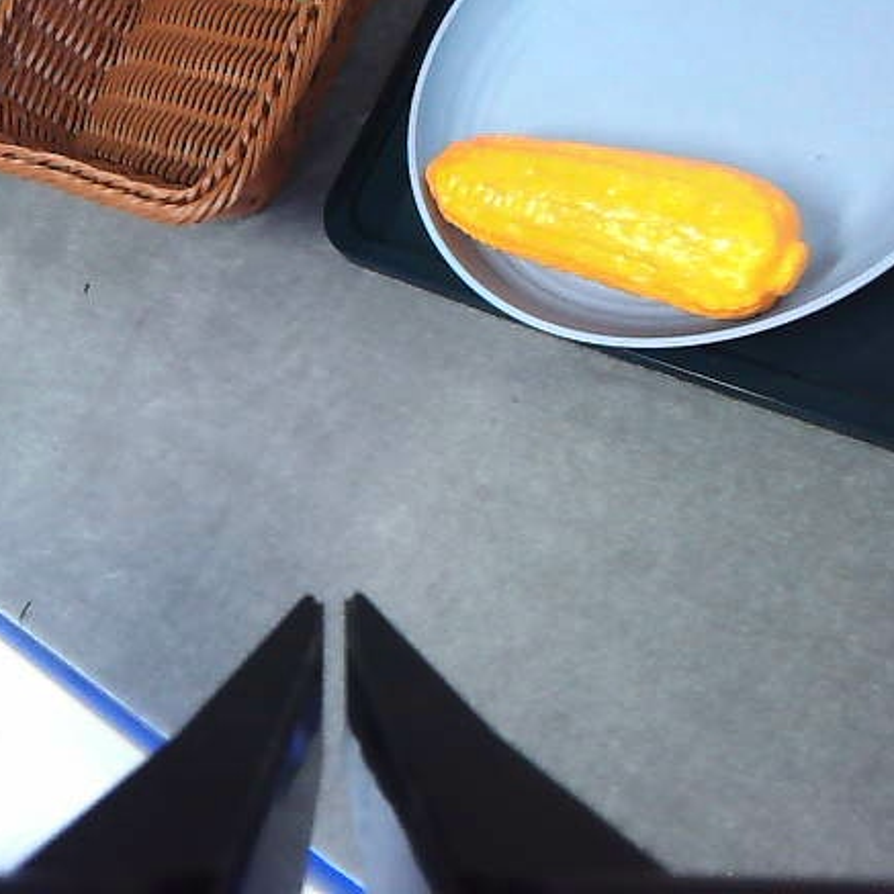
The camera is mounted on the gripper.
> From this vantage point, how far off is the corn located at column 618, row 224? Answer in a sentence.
Its depth is about 11.8 inches.
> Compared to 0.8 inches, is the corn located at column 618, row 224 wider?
Yep
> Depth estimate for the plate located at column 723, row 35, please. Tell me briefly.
Close to 13.7 inches.
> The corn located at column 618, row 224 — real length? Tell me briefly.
Roughly 5.2 inches.
